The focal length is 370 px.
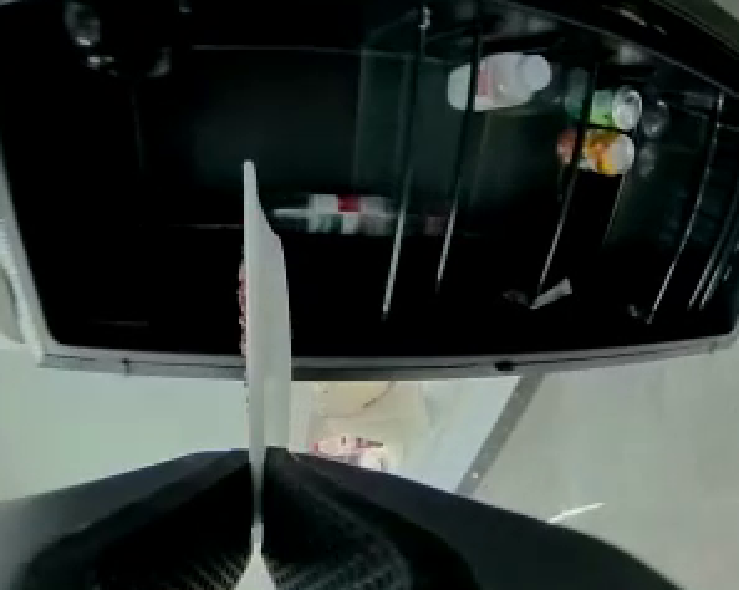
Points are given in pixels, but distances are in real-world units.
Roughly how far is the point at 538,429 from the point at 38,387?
1.557 meters

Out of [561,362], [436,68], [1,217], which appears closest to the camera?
[1,217]

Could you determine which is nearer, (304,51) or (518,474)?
(304,51)

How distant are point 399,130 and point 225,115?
10.51 inches

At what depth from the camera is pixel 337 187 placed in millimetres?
586

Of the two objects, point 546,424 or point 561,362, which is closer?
point 561,362

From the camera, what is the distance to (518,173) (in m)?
0.631

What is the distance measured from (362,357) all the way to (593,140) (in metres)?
0.464

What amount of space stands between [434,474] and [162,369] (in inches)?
44.42

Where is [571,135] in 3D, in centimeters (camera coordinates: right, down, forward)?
(33.2, -24.4, 57.2)

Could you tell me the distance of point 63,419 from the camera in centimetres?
96.4

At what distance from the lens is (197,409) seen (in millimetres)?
1028

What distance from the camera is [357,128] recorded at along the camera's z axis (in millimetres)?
546

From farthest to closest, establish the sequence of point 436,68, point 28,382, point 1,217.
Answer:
point 28,382 > point 436,68 > point 1,217

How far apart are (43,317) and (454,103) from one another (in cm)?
60.8

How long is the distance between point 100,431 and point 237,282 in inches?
41.21

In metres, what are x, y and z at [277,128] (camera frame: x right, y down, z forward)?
(-0.128, -0.250, 0.517)

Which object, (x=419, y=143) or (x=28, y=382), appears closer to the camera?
(x=419, y=143)

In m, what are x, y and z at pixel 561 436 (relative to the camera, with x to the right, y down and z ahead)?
(0.570, 0.408, 1.080)

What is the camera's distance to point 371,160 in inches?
22.72

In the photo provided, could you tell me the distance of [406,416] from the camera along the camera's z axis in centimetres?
99.7

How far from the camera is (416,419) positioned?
100.5 cm

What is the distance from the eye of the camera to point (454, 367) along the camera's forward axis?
15.87 inches
